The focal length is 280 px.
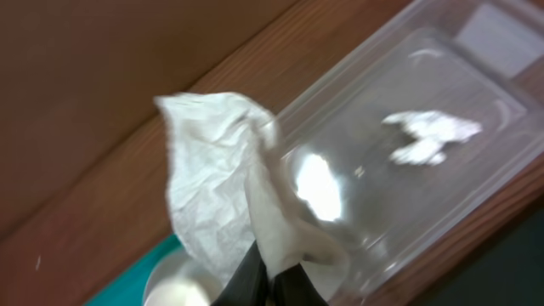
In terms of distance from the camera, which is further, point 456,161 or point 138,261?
point 138,261

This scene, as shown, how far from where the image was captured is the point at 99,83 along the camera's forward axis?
0.339 meters

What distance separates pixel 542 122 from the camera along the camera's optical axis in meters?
0.327

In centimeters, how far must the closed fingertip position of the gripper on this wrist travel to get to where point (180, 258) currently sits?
28.1

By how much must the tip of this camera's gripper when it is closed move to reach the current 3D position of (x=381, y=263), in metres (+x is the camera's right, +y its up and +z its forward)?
(0.136, -0.102, 0.239)

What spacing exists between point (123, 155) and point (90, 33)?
0.210 m

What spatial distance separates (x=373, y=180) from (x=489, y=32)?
0.212m

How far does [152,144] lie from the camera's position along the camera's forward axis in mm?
437

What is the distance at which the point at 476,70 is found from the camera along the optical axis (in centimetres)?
35.5

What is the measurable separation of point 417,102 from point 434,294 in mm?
236

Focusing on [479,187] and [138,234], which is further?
[138,234]

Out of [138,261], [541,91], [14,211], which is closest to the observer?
[541,91]

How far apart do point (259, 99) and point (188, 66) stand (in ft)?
0.389

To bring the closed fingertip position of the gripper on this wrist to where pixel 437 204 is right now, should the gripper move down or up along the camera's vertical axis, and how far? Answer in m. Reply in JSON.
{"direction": "down", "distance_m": 0.030}

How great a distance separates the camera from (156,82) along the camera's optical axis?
400 millimetres

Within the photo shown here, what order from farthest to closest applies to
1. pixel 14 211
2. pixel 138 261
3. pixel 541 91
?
1. pixel 14 211
2. pixel 138 261
3. pixel 541 91

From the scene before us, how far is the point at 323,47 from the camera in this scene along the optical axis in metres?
0.421

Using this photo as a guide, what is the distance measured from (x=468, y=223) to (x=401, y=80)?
198 millimetres

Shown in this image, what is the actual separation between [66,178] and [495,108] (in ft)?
2.043

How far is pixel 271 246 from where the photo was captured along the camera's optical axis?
0.081 metres

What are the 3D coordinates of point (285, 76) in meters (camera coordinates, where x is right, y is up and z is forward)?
(0.024, 0.114, 0.421)

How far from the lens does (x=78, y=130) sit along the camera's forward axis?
37.6 centimetres

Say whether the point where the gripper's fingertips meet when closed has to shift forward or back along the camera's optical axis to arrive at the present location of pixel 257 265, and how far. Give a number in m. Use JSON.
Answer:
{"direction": "back", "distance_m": 0.023}

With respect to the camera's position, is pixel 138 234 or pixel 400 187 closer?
pixel 400 187

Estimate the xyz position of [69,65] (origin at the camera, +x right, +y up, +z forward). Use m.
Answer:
(-0.218, 0.094, 0.297)

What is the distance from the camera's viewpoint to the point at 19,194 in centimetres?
39.9

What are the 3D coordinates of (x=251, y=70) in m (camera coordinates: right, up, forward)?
(-0.029, 0.129, 0.436)
